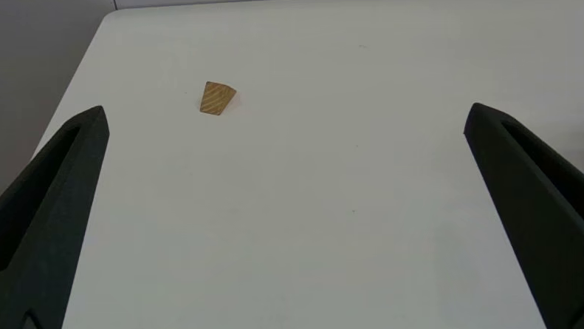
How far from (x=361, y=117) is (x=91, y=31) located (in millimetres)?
491

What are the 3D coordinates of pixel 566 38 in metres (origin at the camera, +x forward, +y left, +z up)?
(0.619, -0.348, 0.161)

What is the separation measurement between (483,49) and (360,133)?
0.233 meters

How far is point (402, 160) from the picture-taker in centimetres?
46.1

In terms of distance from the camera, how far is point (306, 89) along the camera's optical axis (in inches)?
21.51

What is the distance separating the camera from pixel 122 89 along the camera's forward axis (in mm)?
552

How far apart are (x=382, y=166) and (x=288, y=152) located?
0.090 m

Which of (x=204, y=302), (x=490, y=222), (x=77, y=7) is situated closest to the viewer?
(x=204, y=302)

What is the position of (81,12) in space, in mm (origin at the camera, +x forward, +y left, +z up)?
(718, 333, 240)

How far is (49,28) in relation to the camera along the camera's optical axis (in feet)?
2.411

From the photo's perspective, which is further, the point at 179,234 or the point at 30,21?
the point at 30,21

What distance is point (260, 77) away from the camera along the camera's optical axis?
1.855 ft

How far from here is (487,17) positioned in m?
0.663

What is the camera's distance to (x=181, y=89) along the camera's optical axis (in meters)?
0.550

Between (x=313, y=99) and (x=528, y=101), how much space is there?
230 mm

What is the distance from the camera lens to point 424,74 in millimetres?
565

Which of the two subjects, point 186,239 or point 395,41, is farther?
point 395,41

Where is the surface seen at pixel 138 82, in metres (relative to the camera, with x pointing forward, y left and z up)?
(0.562, 0.187, 0.099)

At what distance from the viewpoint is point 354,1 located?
0.706m

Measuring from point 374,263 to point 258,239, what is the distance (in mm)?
95

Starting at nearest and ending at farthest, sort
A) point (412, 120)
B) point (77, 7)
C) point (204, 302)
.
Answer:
point (204, 302) → point (412, 120) → point (77, 7)

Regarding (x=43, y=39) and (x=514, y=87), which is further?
(x=43, y=39)

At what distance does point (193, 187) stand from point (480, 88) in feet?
1.105
